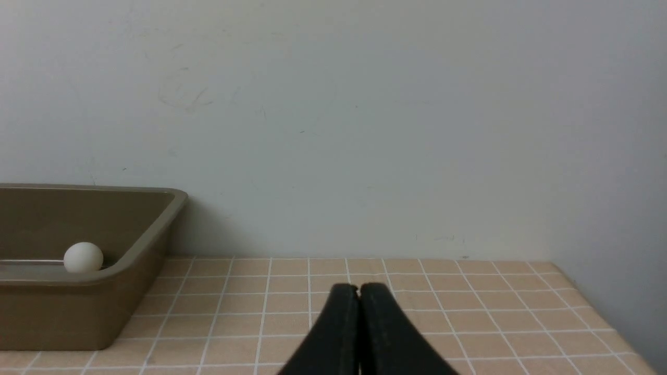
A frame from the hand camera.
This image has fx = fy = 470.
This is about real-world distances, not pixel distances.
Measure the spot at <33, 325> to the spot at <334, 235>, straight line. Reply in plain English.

33.1 cm or so.

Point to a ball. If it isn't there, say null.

<83, 257>

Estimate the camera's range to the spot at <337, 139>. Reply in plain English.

The depth is 56.8 cm.

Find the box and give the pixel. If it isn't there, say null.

<77, 308>

